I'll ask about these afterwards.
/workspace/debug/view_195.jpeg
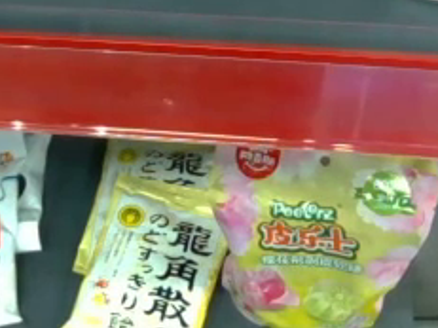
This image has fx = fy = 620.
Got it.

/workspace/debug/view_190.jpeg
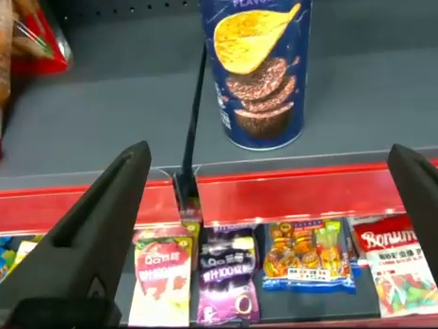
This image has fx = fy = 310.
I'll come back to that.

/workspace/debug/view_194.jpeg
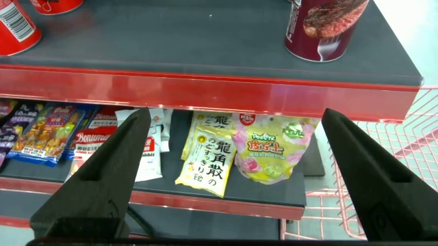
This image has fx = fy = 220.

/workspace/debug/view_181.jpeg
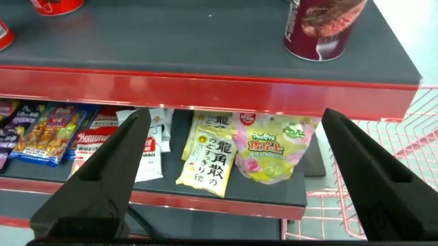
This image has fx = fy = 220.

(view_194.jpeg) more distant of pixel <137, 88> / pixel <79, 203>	pixel <137, 88>
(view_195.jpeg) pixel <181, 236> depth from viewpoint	63.5 cm
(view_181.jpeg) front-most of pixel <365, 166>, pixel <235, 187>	pixel <365, 166>
